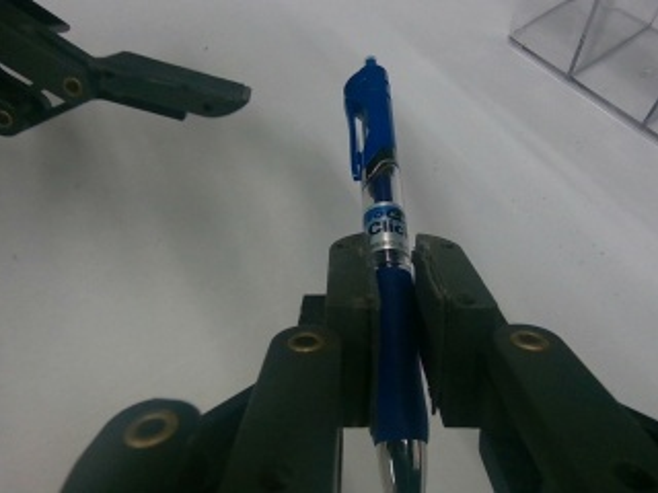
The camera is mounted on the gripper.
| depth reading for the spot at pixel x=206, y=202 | 21 cm |
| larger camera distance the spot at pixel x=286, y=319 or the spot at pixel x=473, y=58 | The spot at pixel x=473, y=58 |
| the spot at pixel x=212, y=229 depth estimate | 20 cm |
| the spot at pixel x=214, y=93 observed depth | 13 cm |
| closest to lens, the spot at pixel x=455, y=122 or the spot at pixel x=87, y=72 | The spot at pixel x=87, y=72 |
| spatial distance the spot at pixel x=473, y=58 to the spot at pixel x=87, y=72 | 18 cm |
